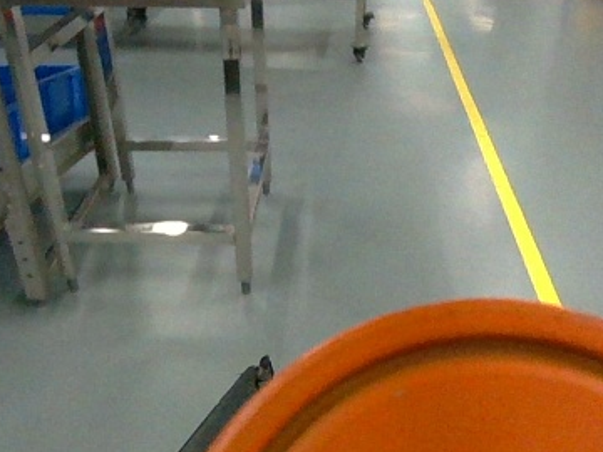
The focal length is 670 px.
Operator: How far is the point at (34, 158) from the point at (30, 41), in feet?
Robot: About 0.9 ft.
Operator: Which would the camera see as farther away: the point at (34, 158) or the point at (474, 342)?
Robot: The point at (34, 158).
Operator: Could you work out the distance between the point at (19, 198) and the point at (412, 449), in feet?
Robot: About 5.6 ft.
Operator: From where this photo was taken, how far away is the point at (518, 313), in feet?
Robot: About 0.3 ft.
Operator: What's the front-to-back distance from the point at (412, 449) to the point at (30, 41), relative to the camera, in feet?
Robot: About 5.1 ft.
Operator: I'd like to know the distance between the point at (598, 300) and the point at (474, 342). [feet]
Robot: About 6.3 ft.
